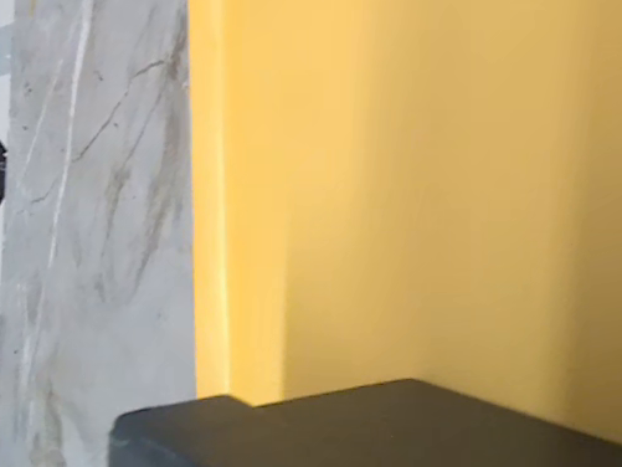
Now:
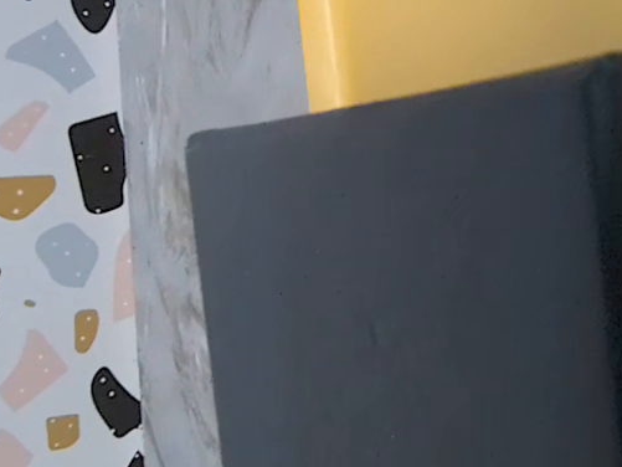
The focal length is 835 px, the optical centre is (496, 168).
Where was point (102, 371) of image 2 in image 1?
out of view
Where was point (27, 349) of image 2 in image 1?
out of view
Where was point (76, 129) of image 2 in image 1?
out of view
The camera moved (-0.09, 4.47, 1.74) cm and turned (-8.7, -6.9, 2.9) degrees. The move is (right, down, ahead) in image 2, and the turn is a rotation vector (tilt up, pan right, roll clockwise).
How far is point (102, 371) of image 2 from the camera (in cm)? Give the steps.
Same point in image 1: out of view, so can't triangulate
Estimated depth ≈ 53.3 cm
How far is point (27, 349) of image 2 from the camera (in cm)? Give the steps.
Same point in image 1: out of view, so can't triangulate
Estimated depth ≈ 50.5 cm
